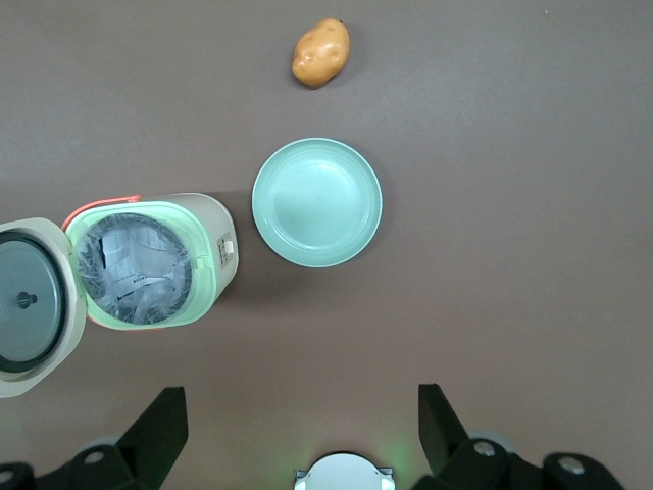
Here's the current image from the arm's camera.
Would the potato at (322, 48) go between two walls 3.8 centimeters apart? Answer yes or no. no
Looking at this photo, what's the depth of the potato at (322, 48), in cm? 52.5 centimeters
